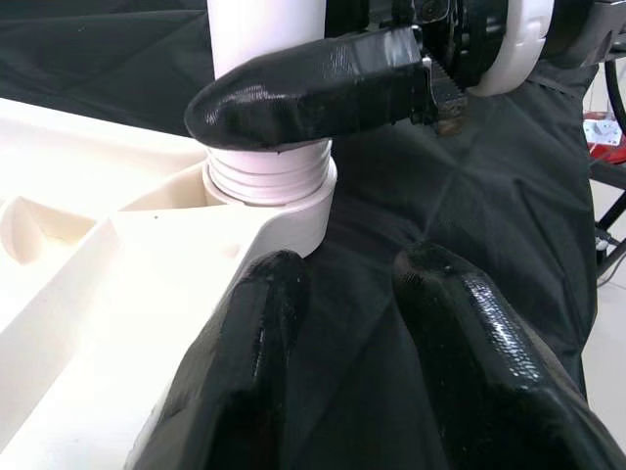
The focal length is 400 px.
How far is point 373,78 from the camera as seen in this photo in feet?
0.357

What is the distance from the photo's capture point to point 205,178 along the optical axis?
0.151 m

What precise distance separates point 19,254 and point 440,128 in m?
0.163

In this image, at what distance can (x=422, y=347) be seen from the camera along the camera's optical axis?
7.9 centimetres

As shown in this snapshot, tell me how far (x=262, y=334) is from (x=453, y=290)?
0.110ft

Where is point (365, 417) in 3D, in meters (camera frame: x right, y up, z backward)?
(0.017, -0.063, -0.137)

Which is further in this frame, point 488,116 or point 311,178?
point 488,116

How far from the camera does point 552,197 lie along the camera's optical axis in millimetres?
229

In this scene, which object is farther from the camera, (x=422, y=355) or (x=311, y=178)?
(x=311, y=178)

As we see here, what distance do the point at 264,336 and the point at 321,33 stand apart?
95 millimetres

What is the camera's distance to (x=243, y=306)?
0.228 ft

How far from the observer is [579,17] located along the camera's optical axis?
0.400 feet

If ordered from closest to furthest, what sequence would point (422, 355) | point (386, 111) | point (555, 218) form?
point (422, 355) → point (386, 111) → point (555, 218)

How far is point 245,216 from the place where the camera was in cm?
14.6

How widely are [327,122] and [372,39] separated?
0.085ft

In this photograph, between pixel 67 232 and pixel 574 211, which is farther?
pixel 574 211

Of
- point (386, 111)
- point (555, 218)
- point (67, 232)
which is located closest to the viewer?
point (386, 111)

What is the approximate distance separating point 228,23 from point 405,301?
0.093 metres

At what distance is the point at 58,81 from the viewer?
0.236 m

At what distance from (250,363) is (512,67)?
0.392 feet

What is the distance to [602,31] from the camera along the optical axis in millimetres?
127

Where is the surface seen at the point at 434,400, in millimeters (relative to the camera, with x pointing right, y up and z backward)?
(22, -31, -73)

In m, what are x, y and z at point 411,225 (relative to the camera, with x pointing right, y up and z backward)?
(0.050, 0.005, -0.205)
